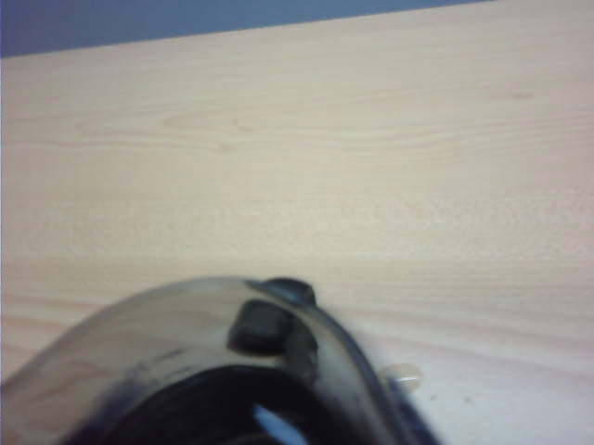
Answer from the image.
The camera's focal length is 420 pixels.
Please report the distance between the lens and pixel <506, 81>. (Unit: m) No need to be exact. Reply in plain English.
From the lens, pixel <506, 81> is about 0.25 m away.
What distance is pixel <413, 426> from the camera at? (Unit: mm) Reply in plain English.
Seen from the camera, pixel <413, 426> lies at a depth of 79 mm.
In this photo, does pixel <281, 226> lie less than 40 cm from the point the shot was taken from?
Yep.
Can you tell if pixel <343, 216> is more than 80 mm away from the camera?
Yep.
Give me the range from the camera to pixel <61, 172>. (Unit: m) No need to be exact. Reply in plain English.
Pixel <61, 172> is at a depth of 0.24 m.
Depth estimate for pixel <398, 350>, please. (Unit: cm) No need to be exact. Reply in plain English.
Pixel <398, 350> appears at a camera distance of 13 cm.
